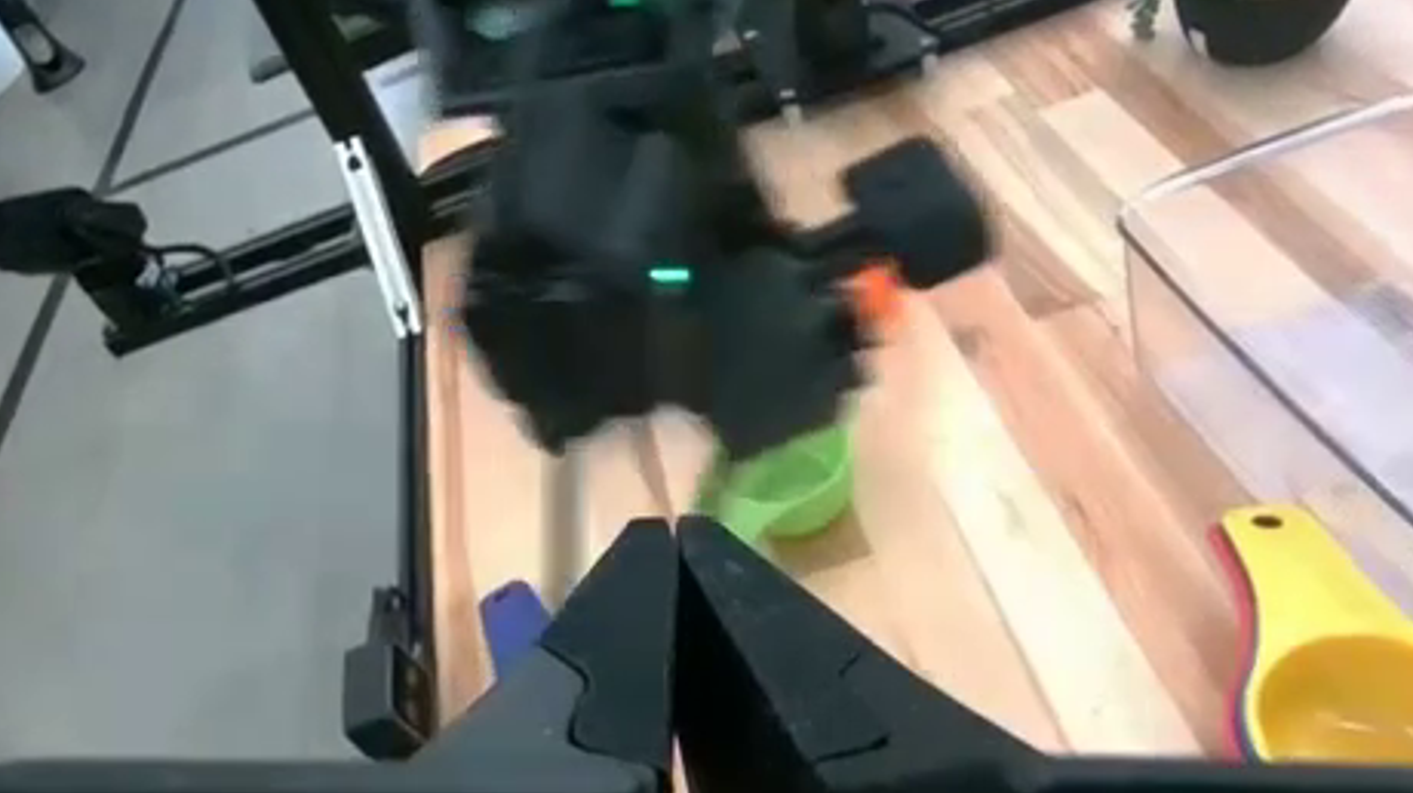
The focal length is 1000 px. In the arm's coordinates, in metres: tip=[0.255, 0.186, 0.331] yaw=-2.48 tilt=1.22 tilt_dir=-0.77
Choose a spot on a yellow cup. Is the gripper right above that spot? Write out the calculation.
Yellow cup: pixel (1359, 693)
Where the gripper would land: below the picture
Offset right in the picture ≈ 0.165 m
Offset up in the picture ≈ 0.114 m
Picture right, in the arm's axes = (cos(yaw), sin(yaw)) = (cos(-2.48), sin(-2.48)) = (-0.789, -0.614)
Picture up, in the arm's axes = (-sin(yaw), cos(yaw)) = (0.614, -0.789)
Move = offset right × picture right + offset up × picture up = 0.165 × (-0.789, -0.614) + 0.114 × (0.614, -0.789) = (-0.060, -0.191) m
New position = tip + move = (0.255, 0.186) + (-0.060, -0.191) = (0.195, -0.005) m
Distance to move = √((-0.060)² + (-0.191)²) = 0.200 m
Lined up (within 0.02 m)? 0.200 ≥ 0.02, so no
